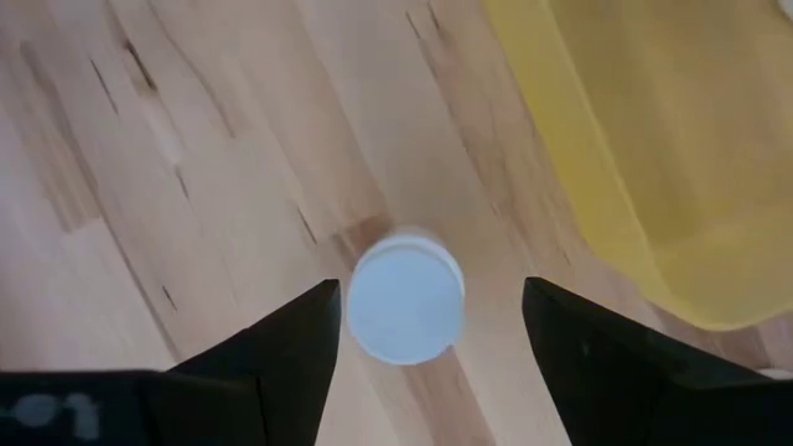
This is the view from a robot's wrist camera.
From the lens, the bottle located at (405, 297) is about 12.0 cm away.
The left/right gap between the gripper fingers and the bottle located at (405, 297) measures 0.8 cm left.
